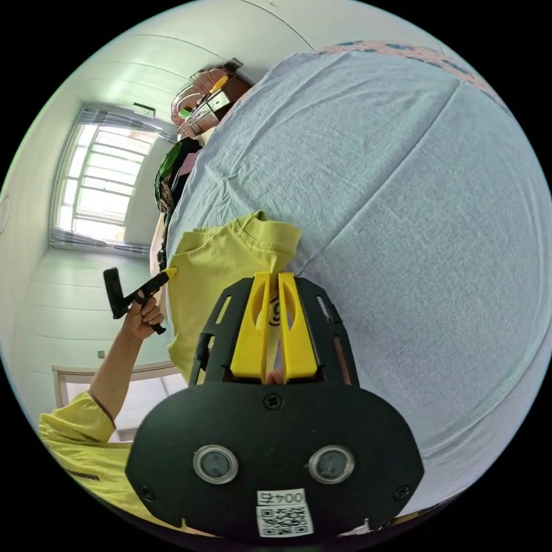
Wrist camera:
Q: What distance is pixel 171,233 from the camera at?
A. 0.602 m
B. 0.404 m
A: A. 0.602 m
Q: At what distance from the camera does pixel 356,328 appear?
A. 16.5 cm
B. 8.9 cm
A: A. 16.5 cm
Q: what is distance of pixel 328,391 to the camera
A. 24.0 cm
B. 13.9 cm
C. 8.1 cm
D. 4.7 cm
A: D. 4.7 cm
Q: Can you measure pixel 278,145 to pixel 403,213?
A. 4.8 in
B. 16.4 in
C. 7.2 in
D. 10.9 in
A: D. 10.9 in
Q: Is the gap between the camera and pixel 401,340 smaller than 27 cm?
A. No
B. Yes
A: B. Yes
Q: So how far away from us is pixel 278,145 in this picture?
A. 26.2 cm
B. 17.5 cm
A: A. 26.2 cm
